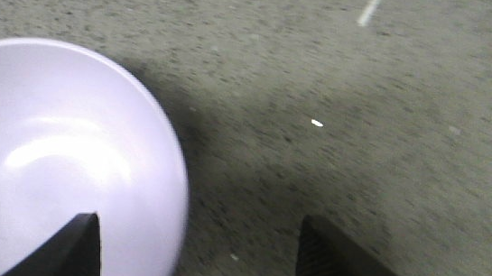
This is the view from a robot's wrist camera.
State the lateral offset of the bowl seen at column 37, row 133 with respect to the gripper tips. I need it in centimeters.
left 8

